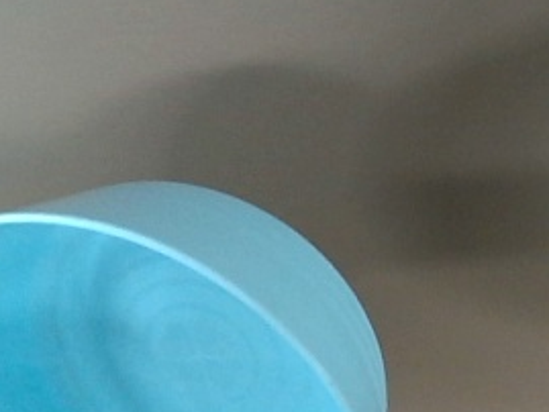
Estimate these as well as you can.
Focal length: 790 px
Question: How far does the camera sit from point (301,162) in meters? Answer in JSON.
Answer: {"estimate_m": 0.261}

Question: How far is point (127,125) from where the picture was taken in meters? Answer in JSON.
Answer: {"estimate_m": 0.281}

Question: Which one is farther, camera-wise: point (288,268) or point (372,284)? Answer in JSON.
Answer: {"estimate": "point (372,284)"}

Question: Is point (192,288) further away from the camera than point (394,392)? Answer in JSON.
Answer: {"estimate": false}

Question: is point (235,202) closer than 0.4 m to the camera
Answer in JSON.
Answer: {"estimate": true}

